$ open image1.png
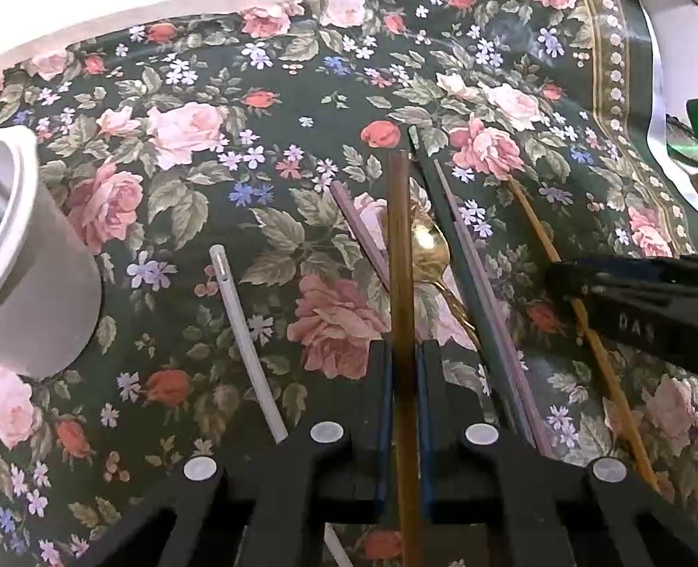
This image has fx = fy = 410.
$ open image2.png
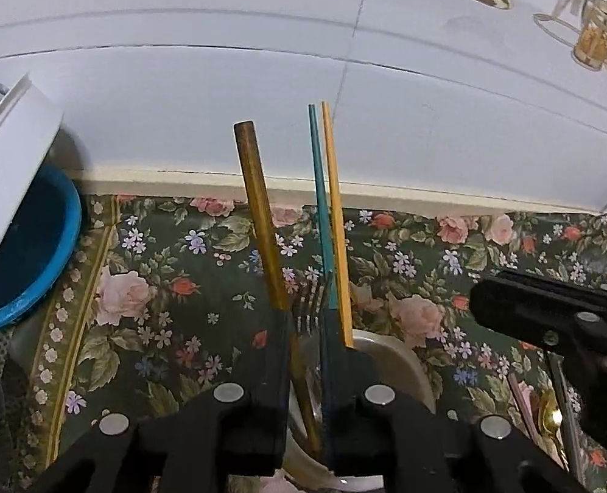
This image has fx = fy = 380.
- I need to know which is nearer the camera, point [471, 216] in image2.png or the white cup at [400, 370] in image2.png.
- The white cup at [400, 370] in image2.png
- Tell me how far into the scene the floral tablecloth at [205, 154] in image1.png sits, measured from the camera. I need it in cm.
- 23.9 centimeters
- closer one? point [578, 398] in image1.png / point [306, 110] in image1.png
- Point [578, 398] in image1.png
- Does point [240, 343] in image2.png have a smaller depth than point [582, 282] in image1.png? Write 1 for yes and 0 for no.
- 0
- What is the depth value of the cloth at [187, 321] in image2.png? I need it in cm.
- 29.3 centimeters
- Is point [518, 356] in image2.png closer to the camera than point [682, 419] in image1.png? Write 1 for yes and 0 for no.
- 0
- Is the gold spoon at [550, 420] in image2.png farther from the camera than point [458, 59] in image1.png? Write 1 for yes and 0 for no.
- 0
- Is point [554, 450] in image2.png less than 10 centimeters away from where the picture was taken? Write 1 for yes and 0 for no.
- 0
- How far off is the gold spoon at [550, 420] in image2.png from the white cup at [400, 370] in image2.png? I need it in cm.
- 20.1 centimeters
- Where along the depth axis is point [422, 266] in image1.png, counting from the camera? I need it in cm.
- 21.9 centimeters
